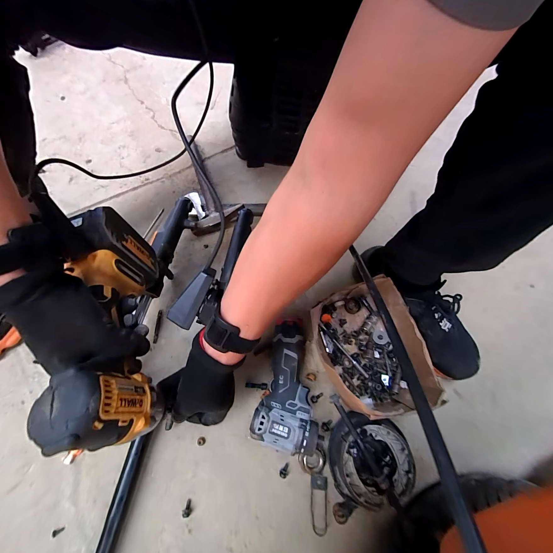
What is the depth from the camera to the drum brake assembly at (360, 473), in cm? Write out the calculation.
Edges: (365, 415), (365, 508)
True span parallel to the image plane: about 14.5 cm
Span in the image = 508 - 415 = 93 px
Focal length: about 240 px
Depth = focal length * true span / span in the image = 240 * 14.5 / 93 = 37.4 cm
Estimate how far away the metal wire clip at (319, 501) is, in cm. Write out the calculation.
Edges: (318, 473), (318, 536)
True span parallel to the image plane: about 9.8 cm
Span in the image = 536 - 473 = 63 px
Depth = focal length * true span / span in the image = 240 * 9.8 / 63 = 37.3 cm
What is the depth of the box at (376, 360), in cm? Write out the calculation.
Edges: (346, 289), (400, 415)
True span parallel to the image plane: about 23.5 cm
Span in the image = sqrt((400 - 346)^2 + (415 - 289)^2) = 137 px
Depth = focal length * true span / span in the image = 240 * 23.5 / 137 = 41.2 cm
